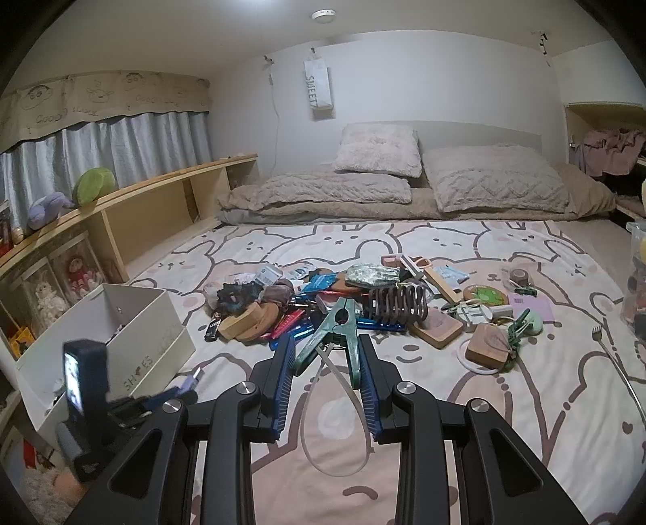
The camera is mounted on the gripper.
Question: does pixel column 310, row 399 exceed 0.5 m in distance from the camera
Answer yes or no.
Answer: No

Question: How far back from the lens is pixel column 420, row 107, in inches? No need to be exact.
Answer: About 39 in

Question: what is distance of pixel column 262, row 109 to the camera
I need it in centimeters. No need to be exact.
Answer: About 118 cm

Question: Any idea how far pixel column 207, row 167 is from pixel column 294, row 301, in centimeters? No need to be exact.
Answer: About 85 cm

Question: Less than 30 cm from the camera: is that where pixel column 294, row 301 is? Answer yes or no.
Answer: No

